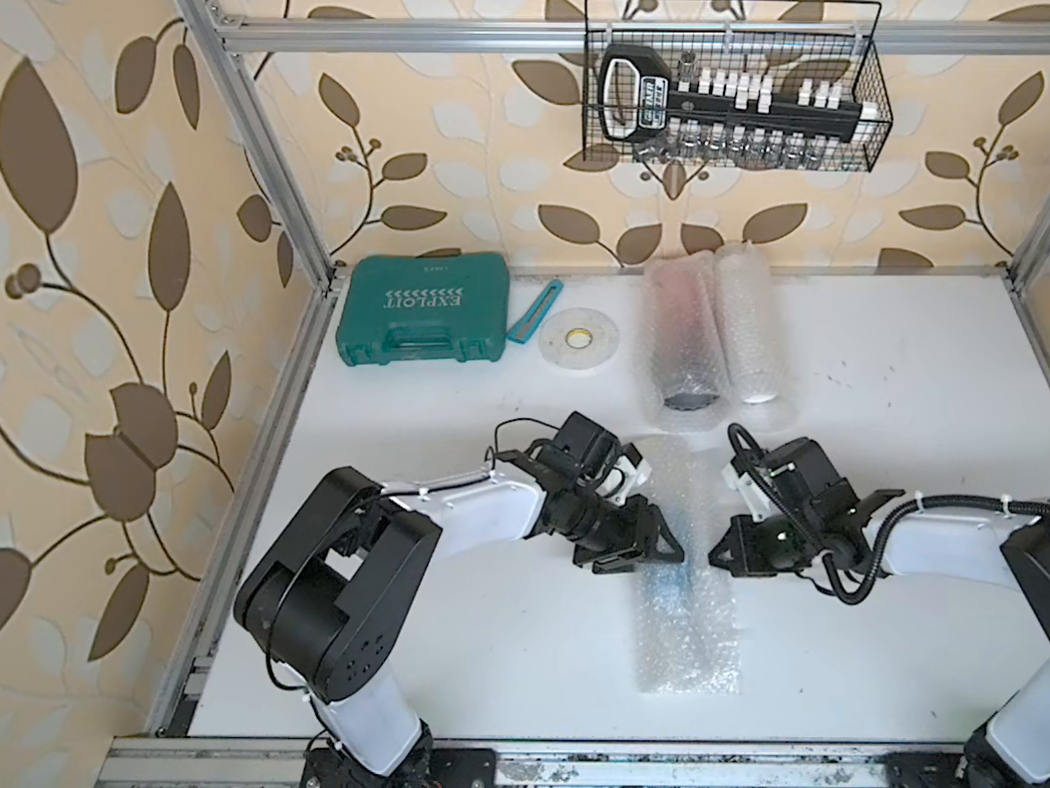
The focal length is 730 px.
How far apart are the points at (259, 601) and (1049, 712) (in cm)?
58.8
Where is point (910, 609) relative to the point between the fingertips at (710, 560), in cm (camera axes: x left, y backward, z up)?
-23.4, 4.2, -4.7
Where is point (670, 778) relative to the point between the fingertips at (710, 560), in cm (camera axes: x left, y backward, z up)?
5.9, 15.1, -18.3
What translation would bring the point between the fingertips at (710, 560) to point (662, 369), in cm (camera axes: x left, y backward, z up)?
5.6, -7.8, 23.5
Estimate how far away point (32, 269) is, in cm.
67.8
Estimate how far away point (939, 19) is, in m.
0.93
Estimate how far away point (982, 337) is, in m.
1.14
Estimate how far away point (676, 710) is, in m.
0.81
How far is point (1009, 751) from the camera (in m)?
0.63
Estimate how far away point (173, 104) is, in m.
0.90
